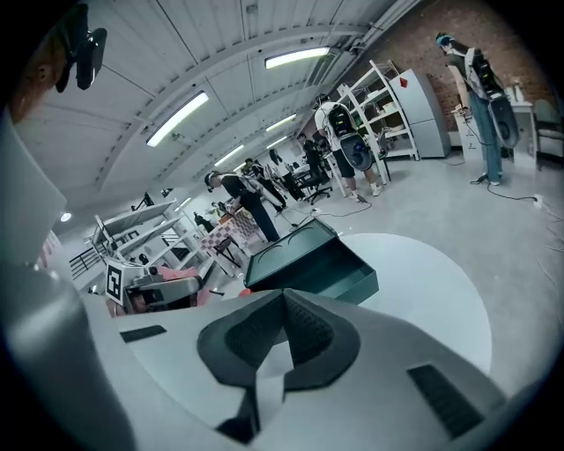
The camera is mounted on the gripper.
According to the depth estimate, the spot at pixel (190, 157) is 3.05 m from the camera.
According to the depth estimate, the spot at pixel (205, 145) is 3.27 m from the camera.
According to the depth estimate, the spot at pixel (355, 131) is 1.34 m from the camera.
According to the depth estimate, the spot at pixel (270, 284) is 0.31 m from the camera.
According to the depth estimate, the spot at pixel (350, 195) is 2.19 m from the camera.
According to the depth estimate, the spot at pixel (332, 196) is 2.56 m from the camera.
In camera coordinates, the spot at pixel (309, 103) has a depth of 3.98 m.
